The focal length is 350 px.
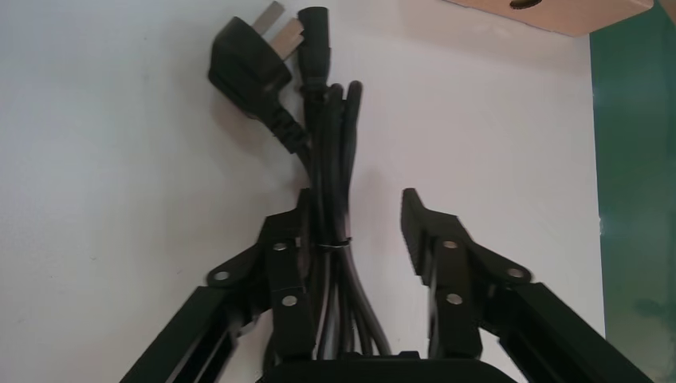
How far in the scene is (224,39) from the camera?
138 millimetres

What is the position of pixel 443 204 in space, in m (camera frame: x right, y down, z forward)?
(0.065, 0.006, 0.219)

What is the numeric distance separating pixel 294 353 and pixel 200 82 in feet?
0.412

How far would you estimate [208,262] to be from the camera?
0.153 m

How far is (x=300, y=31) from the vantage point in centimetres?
16.1

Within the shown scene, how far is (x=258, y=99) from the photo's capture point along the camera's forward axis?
0.147 m

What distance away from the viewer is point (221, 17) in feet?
0.526

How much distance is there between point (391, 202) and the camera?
0.655ft

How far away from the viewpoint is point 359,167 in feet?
0.622

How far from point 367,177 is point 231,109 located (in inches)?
3.07

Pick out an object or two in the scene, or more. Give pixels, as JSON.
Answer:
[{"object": "power cord", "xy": [322, 128]}]

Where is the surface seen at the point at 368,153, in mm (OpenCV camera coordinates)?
(16, -23, 193)

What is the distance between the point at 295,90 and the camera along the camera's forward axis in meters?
0.177

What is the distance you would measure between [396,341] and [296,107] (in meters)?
0.140
